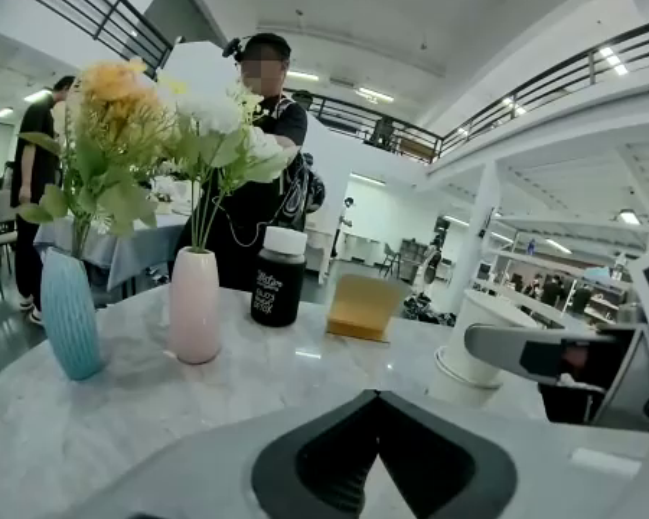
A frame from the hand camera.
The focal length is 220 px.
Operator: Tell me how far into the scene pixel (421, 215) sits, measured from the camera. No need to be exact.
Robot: 5.18m
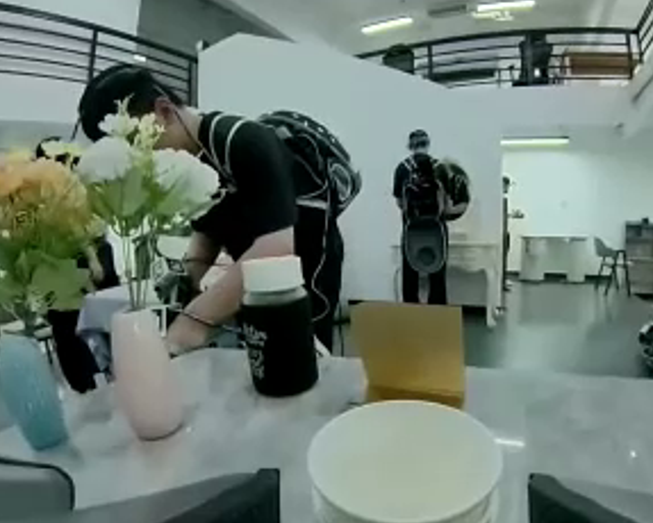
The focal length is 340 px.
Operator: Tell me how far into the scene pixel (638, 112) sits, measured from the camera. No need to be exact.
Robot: 3.13m
